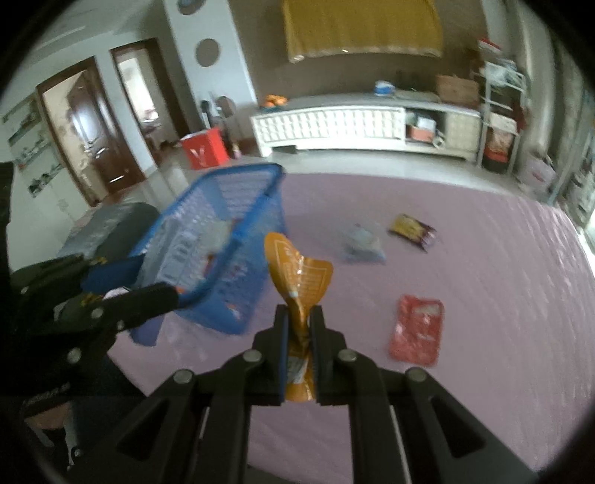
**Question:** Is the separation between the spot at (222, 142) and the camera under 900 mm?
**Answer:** No.

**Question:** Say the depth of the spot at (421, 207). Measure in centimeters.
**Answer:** 39.2

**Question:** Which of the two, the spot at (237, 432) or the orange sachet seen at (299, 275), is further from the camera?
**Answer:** orange sachet seen at (299, 275)

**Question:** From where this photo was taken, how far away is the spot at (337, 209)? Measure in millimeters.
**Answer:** 435

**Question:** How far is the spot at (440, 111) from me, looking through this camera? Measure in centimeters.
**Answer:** 110.1

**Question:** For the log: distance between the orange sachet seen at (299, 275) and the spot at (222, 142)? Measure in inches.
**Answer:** 87.3

